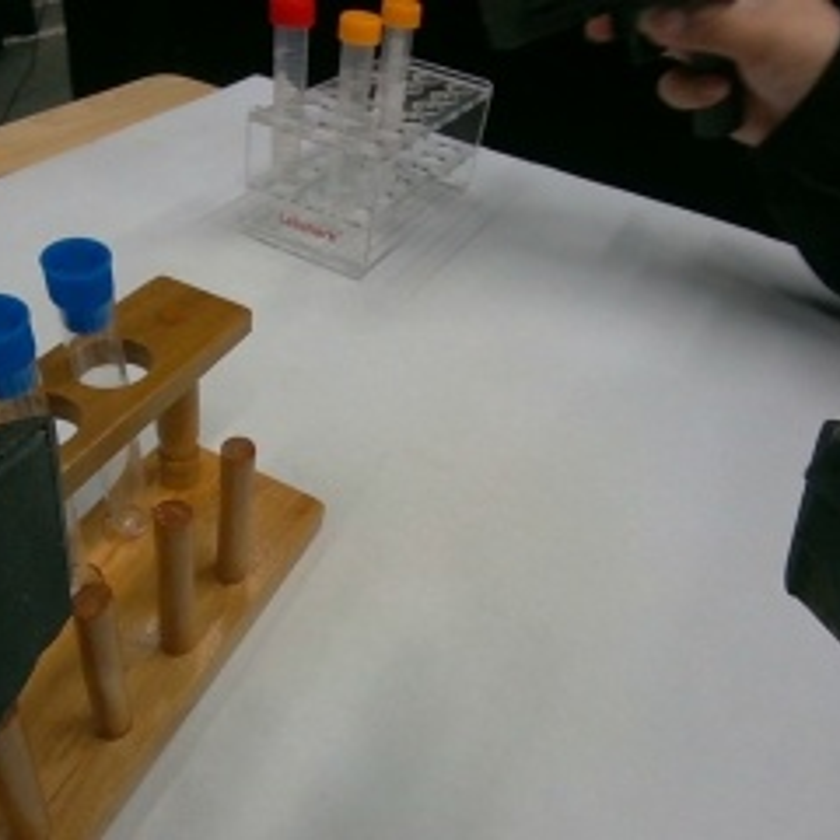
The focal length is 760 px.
required jaw opening for the blue cap located at <75, 257> (millimetres) ... 15
the blue cap located at <75, 257> distance to camera (millimetres) ... 181
the blue cap located at <75, 257> length estimate (millimetres) ... 22
